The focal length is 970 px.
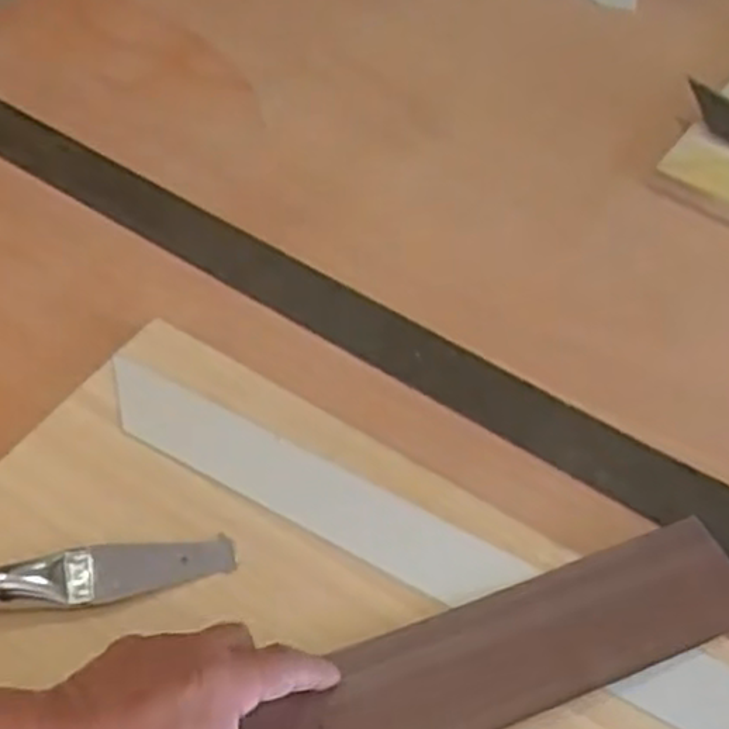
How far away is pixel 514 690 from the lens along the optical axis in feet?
1.69

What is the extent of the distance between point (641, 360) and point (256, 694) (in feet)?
1.22

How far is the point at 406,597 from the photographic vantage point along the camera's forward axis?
555mm

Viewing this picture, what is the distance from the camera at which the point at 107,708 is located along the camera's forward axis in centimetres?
41.2

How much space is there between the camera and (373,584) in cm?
55.9

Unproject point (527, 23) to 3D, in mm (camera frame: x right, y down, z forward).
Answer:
(155, -326, 953)

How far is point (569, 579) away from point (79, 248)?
0.43 meters

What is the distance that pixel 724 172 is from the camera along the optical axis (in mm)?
803

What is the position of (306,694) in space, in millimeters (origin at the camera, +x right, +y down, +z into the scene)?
(-30, 171, 493)

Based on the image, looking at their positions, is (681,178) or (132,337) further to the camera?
(681,178)

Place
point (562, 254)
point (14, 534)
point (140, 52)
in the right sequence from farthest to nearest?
point (140, 52) → point (562, 254) → point (14, 534)

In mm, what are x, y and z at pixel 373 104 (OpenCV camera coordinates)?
(8, -227, 864)

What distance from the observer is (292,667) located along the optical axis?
0.47m

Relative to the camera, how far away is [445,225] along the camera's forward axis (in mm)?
753

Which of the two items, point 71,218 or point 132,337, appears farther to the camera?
point 71,218

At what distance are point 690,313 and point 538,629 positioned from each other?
0.929 ft

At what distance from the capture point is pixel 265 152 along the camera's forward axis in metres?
0.82

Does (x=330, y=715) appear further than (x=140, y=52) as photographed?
No

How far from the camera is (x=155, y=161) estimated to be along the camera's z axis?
83.9 centimetres

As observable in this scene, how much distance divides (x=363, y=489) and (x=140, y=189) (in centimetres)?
33.4

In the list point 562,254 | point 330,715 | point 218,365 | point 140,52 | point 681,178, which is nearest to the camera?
point 330,715

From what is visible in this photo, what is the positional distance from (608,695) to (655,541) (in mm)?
108

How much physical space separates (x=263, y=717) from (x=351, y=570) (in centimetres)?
11.1
